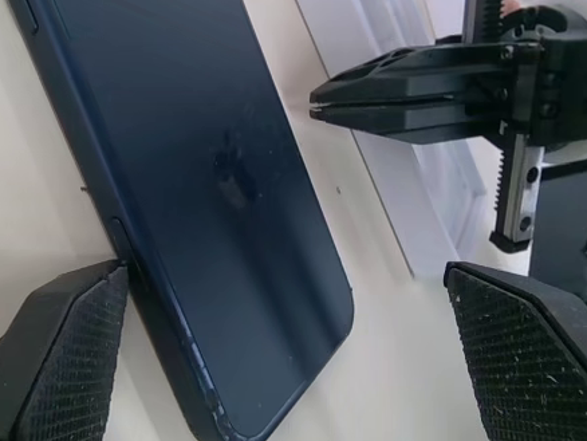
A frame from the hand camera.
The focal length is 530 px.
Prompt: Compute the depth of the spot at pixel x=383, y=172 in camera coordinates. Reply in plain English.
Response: About 9.4 inches.

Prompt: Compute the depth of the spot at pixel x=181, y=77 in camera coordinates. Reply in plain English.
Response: About 4.8 inches.

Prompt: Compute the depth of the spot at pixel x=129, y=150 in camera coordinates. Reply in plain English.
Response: About 4.0 inches.

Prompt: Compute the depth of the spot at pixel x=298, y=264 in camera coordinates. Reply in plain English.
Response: About 6.1 inches.

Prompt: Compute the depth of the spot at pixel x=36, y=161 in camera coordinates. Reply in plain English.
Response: About 3.7 inches.

